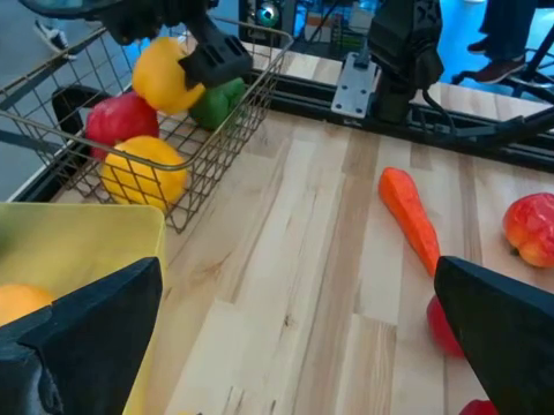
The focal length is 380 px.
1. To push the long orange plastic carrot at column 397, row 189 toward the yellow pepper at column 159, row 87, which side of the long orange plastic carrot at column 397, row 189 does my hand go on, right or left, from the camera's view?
right
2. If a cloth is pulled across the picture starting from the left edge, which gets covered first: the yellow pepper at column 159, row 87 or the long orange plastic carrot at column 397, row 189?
the yellow pepper
